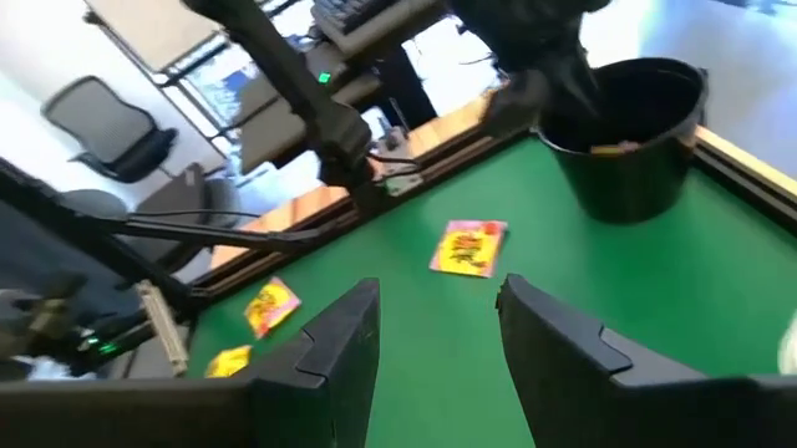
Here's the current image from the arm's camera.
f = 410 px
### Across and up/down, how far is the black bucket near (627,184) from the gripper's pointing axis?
0.194 m to the right, 0.040 m down

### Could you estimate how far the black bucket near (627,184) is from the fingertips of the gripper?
0.332 m

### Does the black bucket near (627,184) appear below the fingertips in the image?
no

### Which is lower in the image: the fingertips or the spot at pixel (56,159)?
the fingertips

